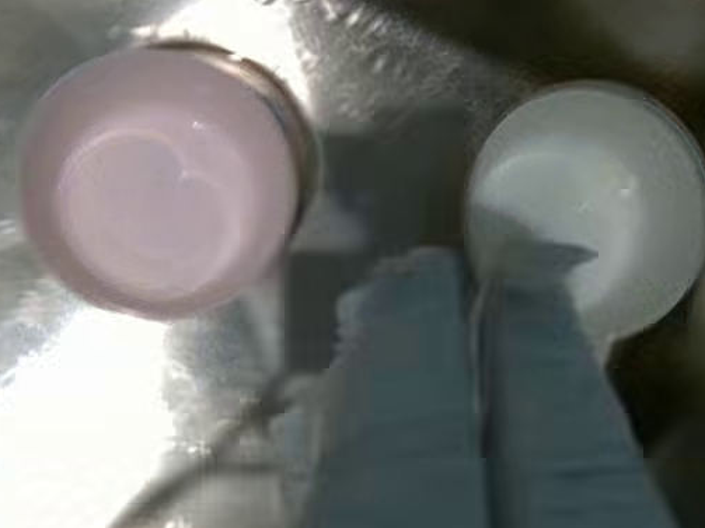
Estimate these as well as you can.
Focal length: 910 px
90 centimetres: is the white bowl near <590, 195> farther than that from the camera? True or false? False.
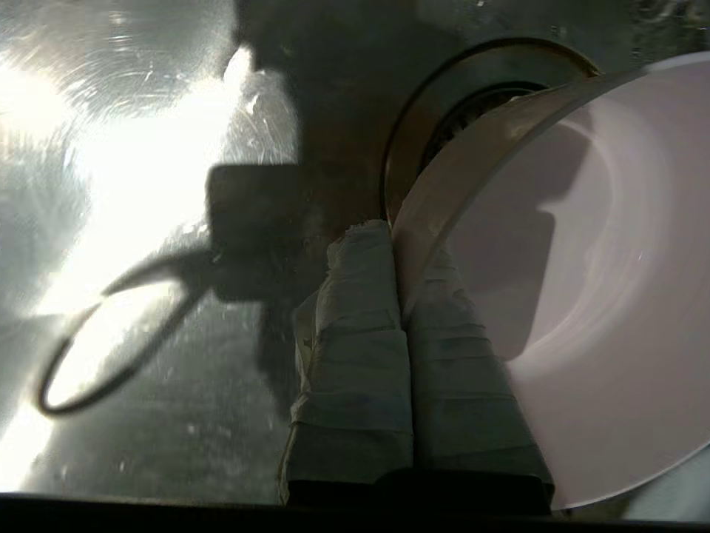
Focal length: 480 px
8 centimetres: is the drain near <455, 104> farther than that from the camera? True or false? True.
